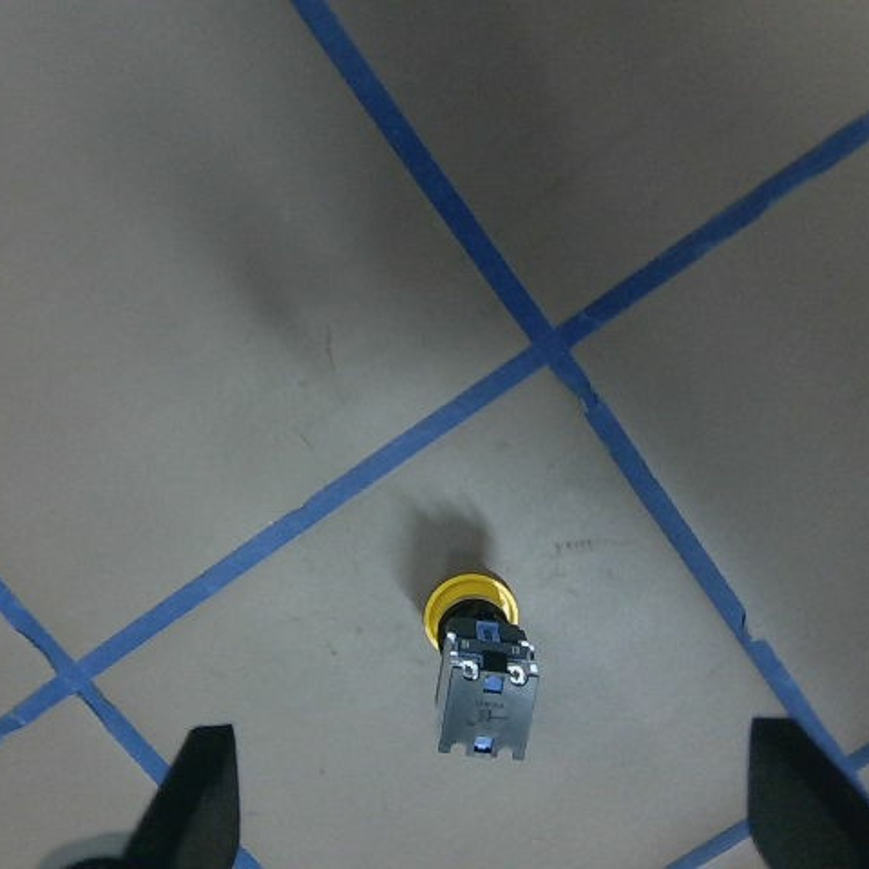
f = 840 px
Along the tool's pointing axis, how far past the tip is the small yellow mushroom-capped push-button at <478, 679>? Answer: 4.6 in
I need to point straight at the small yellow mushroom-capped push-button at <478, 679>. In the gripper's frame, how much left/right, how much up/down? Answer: right by 0.2 in, down by 1.4 in
